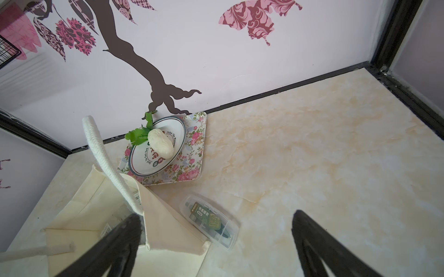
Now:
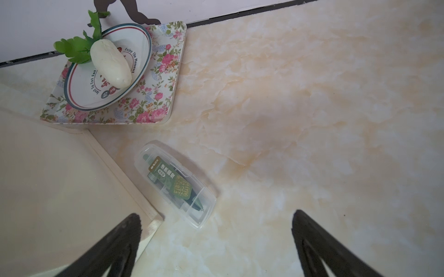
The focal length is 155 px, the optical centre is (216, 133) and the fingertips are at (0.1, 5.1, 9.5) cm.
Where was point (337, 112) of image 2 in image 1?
[310, 159]
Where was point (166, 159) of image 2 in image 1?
[202, 203]
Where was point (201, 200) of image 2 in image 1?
[228, 230]
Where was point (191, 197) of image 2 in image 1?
[221, 228]
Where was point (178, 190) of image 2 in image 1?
[212, 224]
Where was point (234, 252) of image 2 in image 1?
[255, 267]
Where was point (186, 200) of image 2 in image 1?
[217, 231]
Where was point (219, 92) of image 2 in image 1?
[232, 154]
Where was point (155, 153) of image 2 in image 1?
[194, 200]
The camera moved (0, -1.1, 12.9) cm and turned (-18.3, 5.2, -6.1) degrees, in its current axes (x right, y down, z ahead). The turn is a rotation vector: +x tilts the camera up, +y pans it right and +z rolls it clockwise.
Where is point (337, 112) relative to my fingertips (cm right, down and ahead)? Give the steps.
In image 1: (310, 159)
Lens distortion: small
Without the rotation = (310, 159) rotated by (18.3, -5.2, 6.1) degrees = (290, 118)
Shift in x = 290 - 337 = -47 px
Pixels from centre = 290 - 216 = 74 px
Depth = (focal length * move right - pixels from centre * move ahead) / shift = (155 * 0 - 74 * 12.9) / (-47) = (0 - 954.6) / (-47) = -954.6 / (-47) = 20.3 cm
Right of the camera ~ 15.8 cm
Down from the camera ~ -2.5 cm
From the fingertips = (right, down, depth) - fingertips = (15.8, -2.5, 20.3) - (0.1, 5.1, 9.5) = (15.7, -7.6, 10.8) cm
Between the fingers? no
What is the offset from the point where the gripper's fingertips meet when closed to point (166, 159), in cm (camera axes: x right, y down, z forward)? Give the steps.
In image 1: (202, 203)
Lens distortion: small
Without the rotation = (202, 203) rotated by (18.3, -5.2, 6.1) degrees = (185, 147)
Shift in x = 185 - 166 = 19 px
Pixels from centre = 185 - 216 = -31 px
Depth = (focal length * move right - pixels from centre * move ahead) / shift = (155 * 0 - (-31) * 12.9) / 19 = (0 - (-399.9)) / 19 = 399.9 / 19 = 21.0 cm
Right of the camera ~ -6.7 cm
Down from the camera ~ 3.3 cm
From the fingertips = (right, down, depth) - fingertips = (-6.7, 3.3, 21.0) - (0.1, 5.1, 9.5) = (-6.8, -1.8, 11.5) cm
Between the fingers? no
